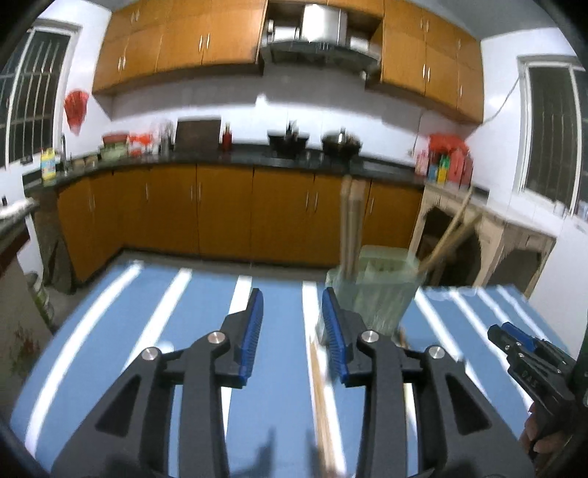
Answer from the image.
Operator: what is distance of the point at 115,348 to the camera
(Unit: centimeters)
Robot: 23.1
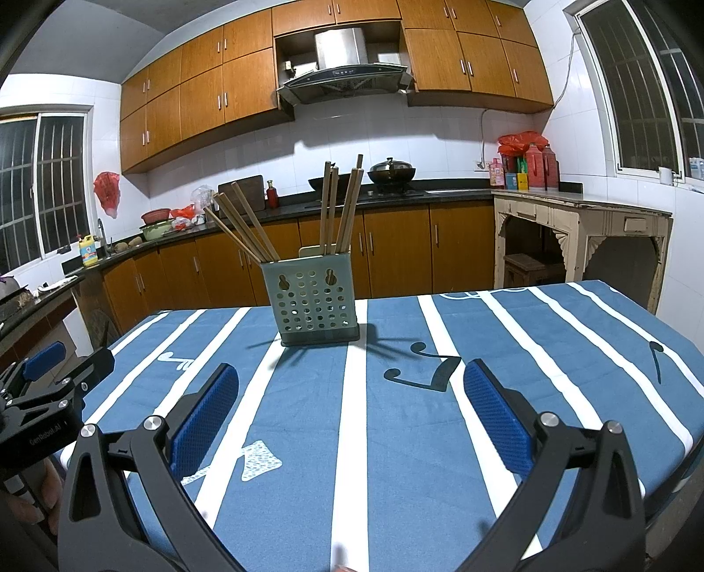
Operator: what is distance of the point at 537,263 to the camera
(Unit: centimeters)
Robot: 110.7
